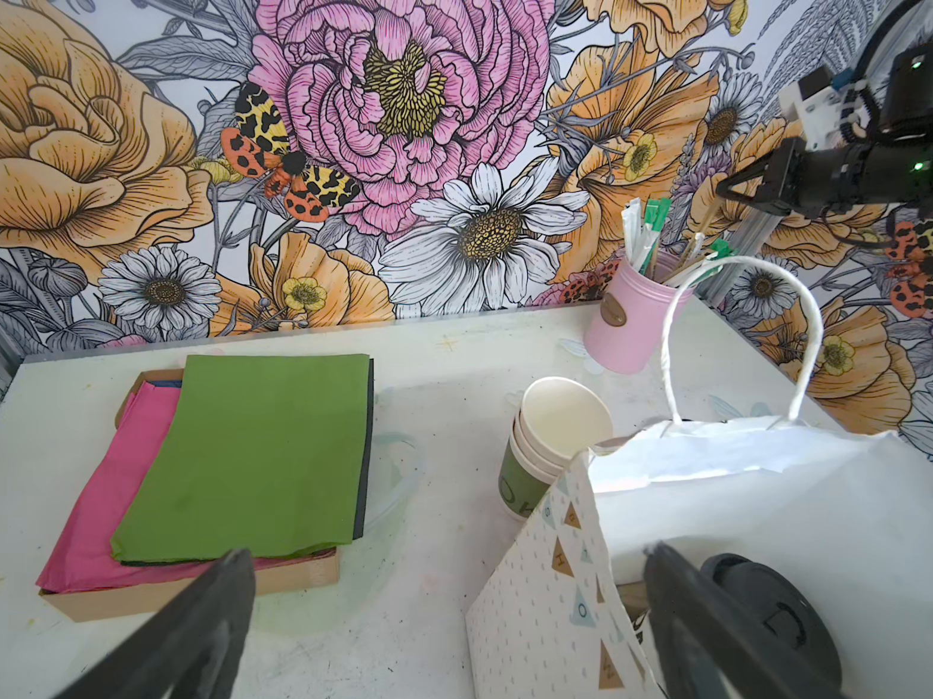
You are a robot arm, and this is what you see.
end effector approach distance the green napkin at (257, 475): 22.7 centimetres.
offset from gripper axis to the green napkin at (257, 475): Left 17.9 centimetres and down 18.5 centimetres.
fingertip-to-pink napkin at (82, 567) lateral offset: Left 28.1 centimetres.
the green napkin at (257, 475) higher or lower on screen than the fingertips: Higher.
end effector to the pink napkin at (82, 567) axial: 14.5 centimetres.
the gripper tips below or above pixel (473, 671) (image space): Above.
